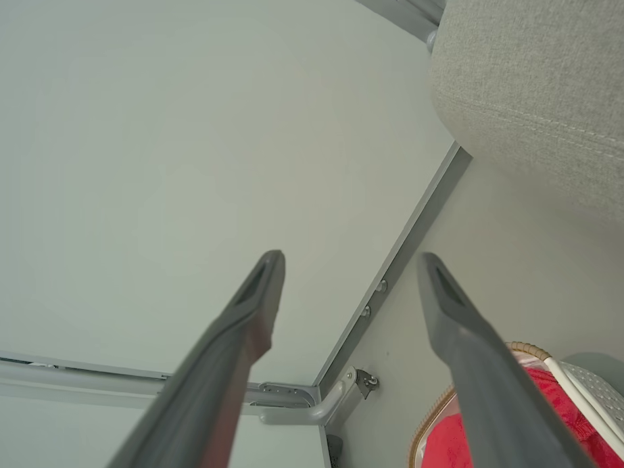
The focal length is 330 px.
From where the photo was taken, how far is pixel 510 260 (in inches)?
21.88

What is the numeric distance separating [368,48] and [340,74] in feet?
0.213

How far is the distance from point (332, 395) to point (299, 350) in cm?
14.6

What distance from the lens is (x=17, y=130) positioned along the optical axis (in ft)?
1.818

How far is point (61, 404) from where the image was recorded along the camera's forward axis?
0.724 meters

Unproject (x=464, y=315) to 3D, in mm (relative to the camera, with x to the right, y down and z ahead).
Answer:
(37, 20, 78)

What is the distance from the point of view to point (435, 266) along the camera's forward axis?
0.097 meters

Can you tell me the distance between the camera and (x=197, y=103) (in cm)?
57.8

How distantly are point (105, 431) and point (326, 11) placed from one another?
0.911m

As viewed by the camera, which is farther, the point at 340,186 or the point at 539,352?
the point at 340,186

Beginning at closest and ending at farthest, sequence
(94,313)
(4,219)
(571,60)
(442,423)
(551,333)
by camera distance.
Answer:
1. (571,60)
2. (442,423)
3. (551,333)
4. (4,219)
5. (94,313)

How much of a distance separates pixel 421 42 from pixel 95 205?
0.661 meters

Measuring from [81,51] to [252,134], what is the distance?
0.914 feet

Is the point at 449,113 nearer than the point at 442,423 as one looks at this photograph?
Yes

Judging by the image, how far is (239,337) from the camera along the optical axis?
0.258 ft

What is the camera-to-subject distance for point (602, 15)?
155mm

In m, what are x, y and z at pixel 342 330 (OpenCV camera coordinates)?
(0.084, 0.264, 0.905)

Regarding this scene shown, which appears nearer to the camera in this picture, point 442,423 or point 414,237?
point 442,423

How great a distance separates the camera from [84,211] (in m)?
0.640

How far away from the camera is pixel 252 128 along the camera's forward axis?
61.2cm

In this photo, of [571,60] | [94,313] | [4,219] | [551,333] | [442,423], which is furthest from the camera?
[94,313]

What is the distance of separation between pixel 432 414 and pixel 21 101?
0.772 meters

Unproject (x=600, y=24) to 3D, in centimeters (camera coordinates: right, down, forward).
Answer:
(15.1, -11.0, 15.7)
